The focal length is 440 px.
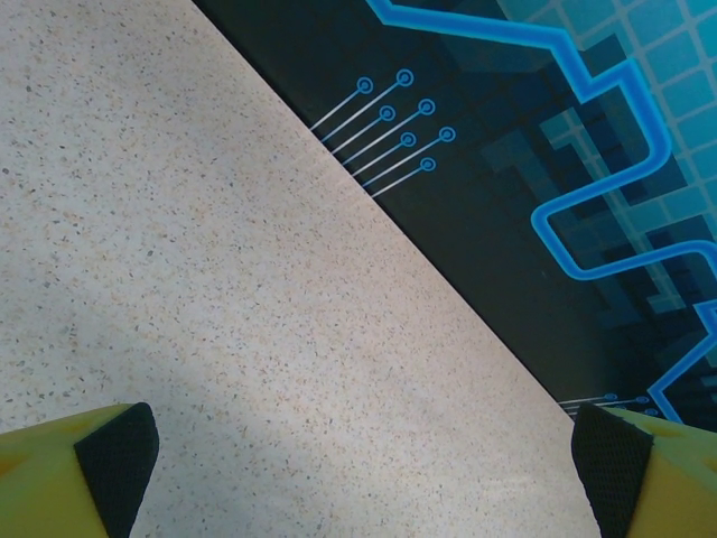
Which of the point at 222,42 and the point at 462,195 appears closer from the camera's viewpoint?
the point at 222,42

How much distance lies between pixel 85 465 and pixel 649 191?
51.6 centimetres

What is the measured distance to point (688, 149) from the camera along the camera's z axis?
1.323 ft

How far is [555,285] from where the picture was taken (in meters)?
0.566

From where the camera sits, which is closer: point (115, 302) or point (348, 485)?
point (115, 302)

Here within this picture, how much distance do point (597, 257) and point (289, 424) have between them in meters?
0.401

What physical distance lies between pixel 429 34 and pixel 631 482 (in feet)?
1.346

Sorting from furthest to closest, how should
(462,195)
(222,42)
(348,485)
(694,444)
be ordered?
(462,195), (222,42), (348,485), (694,444)

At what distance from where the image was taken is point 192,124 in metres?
0.388

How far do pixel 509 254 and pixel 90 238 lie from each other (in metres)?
0.454

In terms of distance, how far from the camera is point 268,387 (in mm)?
363

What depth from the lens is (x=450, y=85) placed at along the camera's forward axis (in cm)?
42.6

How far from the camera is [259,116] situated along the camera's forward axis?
1.480ft

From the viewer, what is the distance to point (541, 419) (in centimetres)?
68.7

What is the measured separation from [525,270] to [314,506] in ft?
1.241

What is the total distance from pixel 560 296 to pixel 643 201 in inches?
6.58

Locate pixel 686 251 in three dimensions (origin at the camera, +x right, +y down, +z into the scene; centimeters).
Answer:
(36.2, -1.8, 47.6)

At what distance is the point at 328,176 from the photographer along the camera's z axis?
0.500 metres

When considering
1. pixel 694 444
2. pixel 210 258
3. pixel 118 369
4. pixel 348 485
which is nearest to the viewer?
pixel 694 444

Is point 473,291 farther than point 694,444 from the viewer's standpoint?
Yes

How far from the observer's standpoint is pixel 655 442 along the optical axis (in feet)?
0.238

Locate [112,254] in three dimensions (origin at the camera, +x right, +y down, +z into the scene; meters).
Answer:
(-0.174, -0.009, 0.306)

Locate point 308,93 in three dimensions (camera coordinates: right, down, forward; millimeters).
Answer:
(-54, -191, 476)
